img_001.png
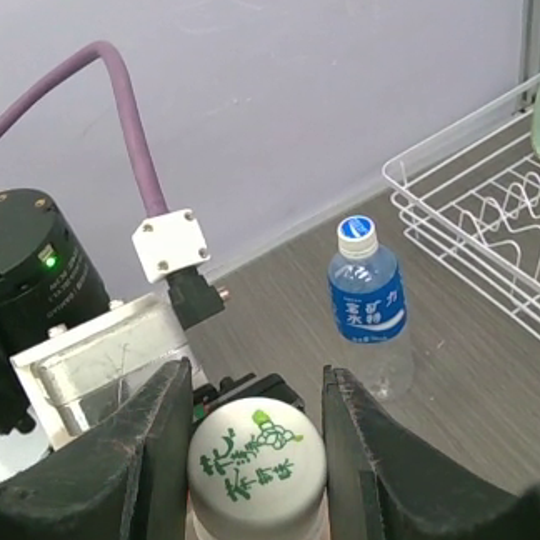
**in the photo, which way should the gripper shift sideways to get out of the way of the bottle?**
Left.

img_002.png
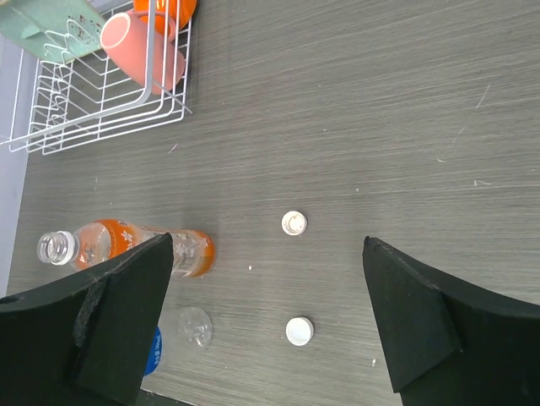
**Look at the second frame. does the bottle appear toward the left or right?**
Left.

